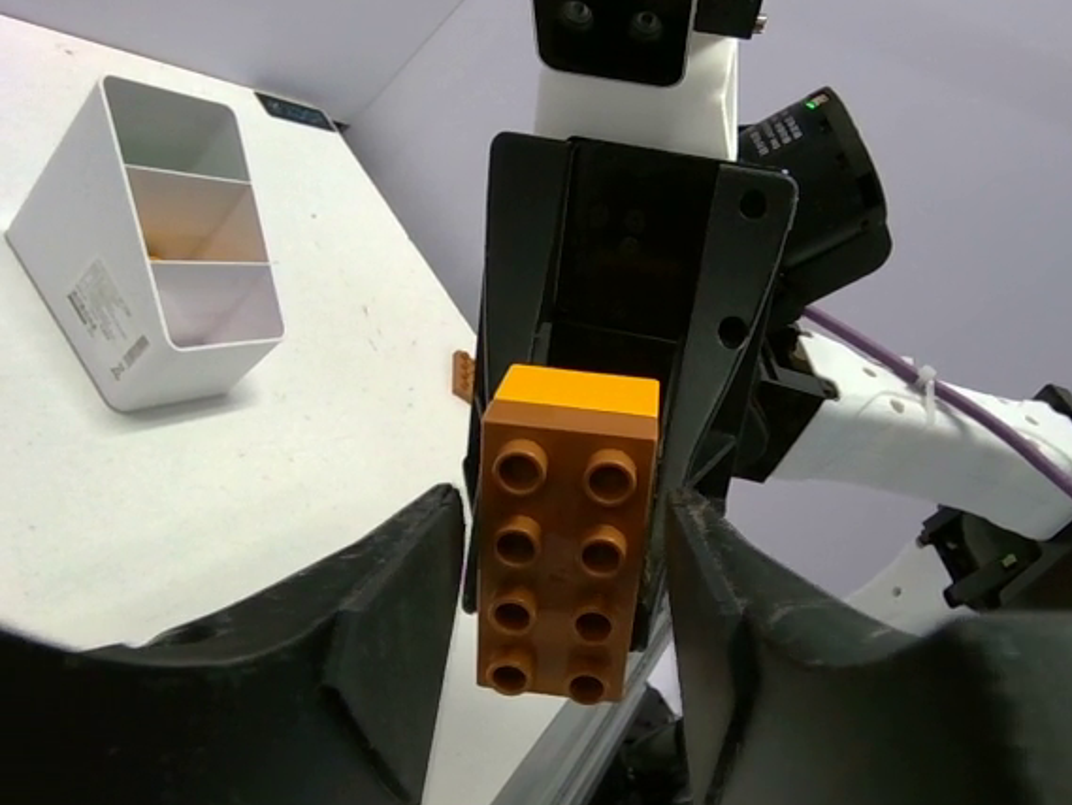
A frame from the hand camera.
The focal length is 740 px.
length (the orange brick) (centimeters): 7
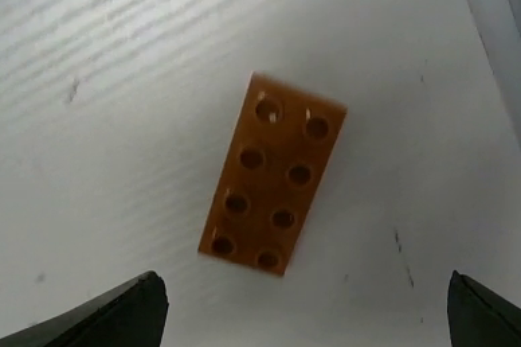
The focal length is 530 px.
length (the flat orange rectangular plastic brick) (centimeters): 6
